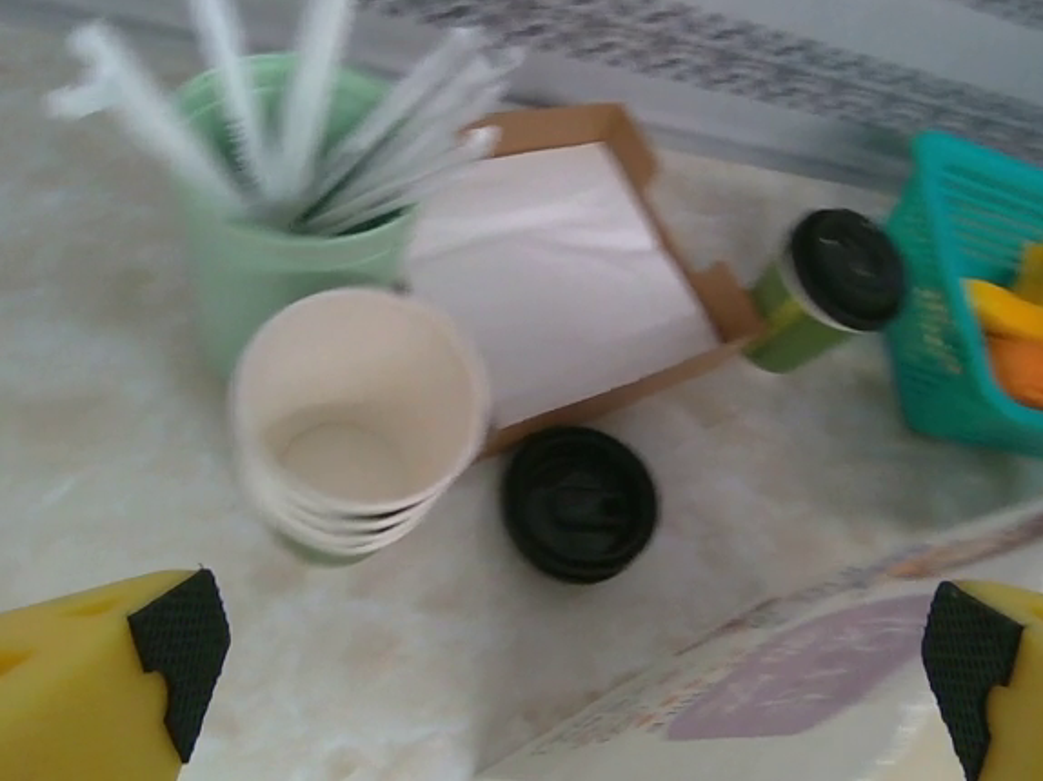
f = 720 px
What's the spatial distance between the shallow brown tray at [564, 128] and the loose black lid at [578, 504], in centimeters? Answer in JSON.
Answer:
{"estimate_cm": 27.8}
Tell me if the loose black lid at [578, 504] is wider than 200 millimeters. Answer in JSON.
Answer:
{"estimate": false}
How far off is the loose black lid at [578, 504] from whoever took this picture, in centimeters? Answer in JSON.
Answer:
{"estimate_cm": 41.6}
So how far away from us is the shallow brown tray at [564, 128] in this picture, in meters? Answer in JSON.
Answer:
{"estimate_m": 0.530}
